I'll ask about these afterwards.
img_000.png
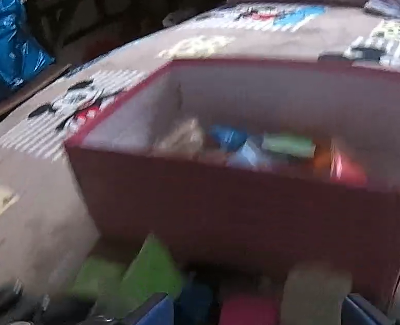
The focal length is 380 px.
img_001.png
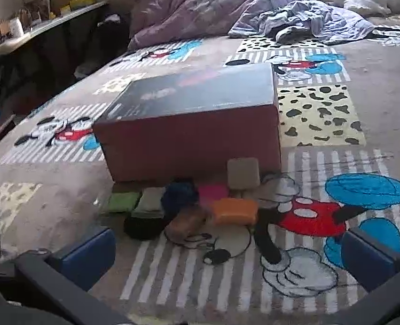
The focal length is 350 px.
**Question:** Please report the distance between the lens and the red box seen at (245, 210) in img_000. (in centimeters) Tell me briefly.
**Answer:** Looks like 25.4 centimetres.

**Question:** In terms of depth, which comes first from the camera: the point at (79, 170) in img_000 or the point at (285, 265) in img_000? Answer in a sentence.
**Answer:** That's the point at (285, 265) in img_000.

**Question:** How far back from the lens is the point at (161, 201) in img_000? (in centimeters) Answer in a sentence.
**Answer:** Its depth is about 29.0 centimetres.

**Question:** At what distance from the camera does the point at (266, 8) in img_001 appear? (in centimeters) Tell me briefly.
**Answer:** 128.3 centimetres from the camera.

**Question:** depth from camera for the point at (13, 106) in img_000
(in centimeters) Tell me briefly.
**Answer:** Roughly 118.6 centimetres from the viewpoint.

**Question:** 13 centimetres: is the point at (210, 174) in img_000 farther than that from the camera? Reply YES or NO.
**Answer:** YES.

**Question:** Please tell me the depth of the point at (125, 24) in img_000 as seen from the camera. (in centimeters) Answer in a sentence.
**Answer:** The depth is 217.8 centimetres.

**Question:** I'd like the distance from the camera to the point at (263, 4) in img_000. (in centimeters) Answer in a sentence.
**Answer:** The depth is 110.8 centimetres.

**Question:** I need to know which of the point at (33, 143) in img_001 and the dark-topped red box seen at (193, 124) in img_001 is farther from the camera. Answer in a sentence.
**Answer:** The point at (33, 143) in img_001 is the more distant one.

